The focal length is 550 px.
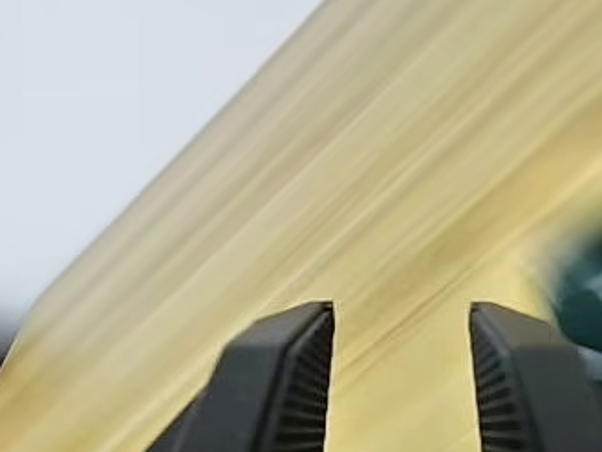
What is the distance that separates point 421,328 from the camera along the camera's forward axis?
0.232m

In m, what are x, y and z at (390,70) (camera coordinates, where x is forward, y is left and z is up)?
(0.426, -0.069, 0.119)

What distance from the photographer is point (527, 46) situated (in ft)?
1.025

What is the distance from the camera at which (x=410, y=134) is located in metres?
0.346

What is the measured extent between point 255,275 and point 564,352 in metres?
0.315

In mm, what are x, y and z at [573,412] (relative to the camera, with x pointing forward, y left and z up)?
(58, -31, -21)

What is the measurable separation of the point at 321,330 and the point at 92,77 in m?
0.633

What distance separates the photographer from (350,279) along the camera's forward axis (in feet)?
0.970

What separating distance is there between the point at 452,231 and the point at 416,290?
1.35 inches

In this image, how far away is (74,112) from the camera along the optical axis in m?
0.669

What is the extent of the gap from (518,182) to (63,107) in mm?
561

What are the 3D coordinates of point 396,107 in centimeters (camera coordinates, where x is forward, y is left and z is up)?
(38.2, -6.6, 8.2)

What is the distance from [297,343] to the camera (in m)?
0.077

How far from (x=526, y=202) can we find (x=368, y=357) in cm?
9.9

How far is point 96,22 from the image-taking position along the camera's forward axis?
62.6 centimetres

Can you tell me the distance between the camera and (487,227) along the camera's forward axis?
0.798 ft

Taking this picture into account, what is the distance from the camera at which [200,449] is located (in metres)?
0.062
